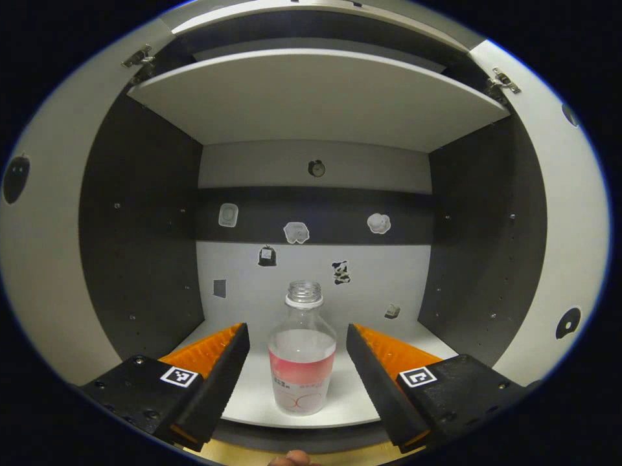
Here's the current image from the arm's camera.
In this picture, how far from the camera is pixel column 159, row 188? ~233 millimetres
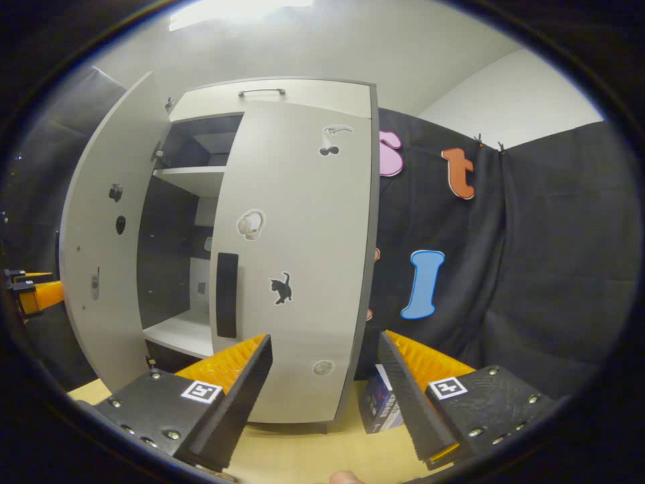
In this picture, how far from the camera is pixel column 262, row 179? ~354 millimetres
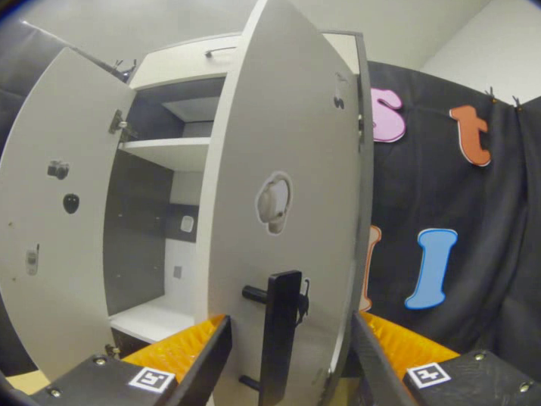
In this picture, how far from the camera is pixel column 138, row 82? ~444 millimetres
